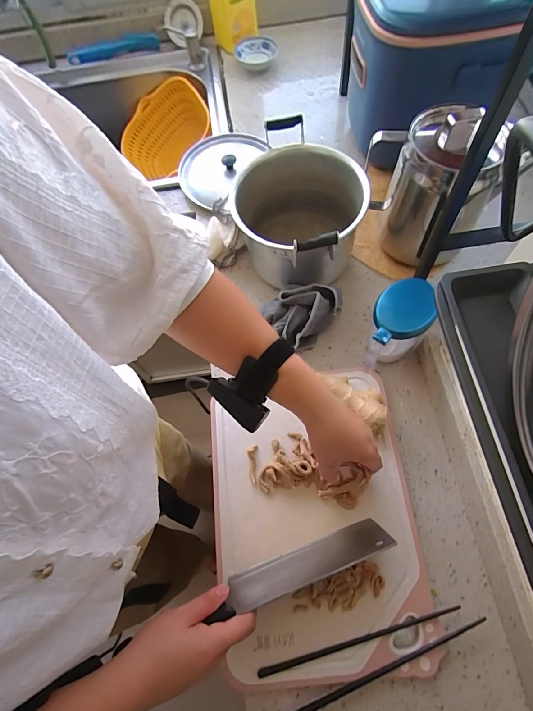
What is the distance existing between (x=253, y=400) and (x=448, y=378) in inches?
10.52

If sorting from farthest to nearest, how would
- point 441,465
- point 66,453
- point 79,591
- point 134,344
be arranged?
point 441,465 → point 134,344 → point 79,591 → point 66,453

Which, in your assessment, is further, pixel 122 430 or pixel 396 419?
pixel 396 419

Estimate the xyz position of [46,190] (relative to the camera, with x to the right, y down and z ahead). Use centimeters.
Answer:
(-12.0, -8.7, 20.9)

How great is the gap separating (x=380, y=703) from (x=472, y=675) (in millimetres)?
107

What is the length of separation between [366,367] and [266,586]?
12.48 inches

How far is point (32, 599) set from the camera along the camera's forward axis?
0.611 feet

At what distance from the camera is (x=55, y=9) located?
0.880 meters

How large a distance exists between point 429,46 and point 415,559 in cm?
68.4

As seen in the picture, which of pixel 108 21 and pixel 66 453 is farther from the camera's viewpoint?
pixel 108 21

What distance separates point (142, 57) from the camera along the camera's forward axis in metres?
0.916

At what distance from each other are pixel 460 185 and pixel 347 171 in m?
0.183

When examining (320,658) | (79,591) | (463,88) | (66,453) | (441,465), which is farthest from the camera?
(463,88)

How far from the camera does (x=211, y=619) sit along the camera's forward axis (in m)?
0.285

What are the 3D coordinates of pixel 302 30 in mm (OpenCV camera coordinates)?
(92, -745, 922)

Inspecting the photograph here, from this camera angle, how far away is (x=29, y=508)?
0.580 ft

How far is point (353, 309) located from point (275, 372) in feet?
0.918

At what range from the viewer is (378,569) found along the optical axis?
1.157 feet

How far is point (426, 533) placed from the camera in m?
0.384

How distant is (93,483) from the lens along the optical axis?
0.722 ft

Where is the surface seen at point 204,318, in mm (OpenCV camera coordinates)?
(-53, -29, 312)

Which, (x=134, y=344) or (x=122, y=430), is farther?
(x=134, y=344)

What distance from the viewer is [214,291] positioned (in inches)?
12.26
